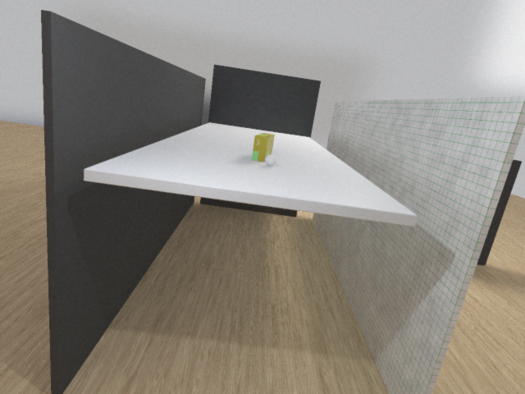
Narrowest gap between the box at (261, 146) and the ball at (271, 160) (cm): 5
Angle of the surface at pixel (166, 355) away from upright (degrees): 90
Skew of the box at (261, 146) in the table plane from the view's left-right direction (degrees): 80
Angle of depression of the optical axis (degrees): 15
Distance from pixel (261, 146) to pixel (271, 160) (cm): 10
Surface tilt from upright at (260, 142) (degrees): 0
